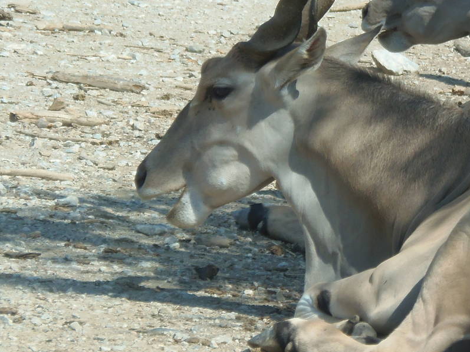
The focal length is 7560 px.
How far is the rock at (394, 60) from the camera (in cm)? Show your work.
Edges: (371, 56), (418, 67)
Physical size: about 14.9 cm
Apparent size = sqrt((418 - 371)^2 + (67 - 56)^2) = 48 px
Distance = focal length * physical size / apparent size = 7560 * 14.9 / 48 = 2346.8 cm
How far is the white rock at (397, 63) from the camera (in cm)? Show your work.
Edges: (371, 57), (418, 68)
Physical size: about 14.8 cm
Apparent size = sqrt((418 - 371)^2 + (68 - 57)^2) = 48 px
Distance = focal length * physical size / apparent size = 7560 * 14.8 / 48 = 2331.0 cm
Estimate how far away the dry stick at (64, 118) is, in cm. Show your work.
Edges: (9, 113), (106, 122)
Physical size: about 29.3 cm
Apparent size = sqrt((106 - 9)^2 + (122 - 113)^2) = 97 px
Distance = focal length * physical size / apparent size = 7560 * 29.3 / 97 = 2283.6 cm
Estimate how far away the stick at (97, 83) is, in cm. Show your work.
Edges: (53, 73), (146, 88)
Physical size: about 27.0 cm
Apparent size = sqrt((146 - 53)^2 + (88 - 73)^2) = 94 px
Distance = focal length * physical size / apparent size = 7560 * 27.0 / 94 = 2171.5 cm
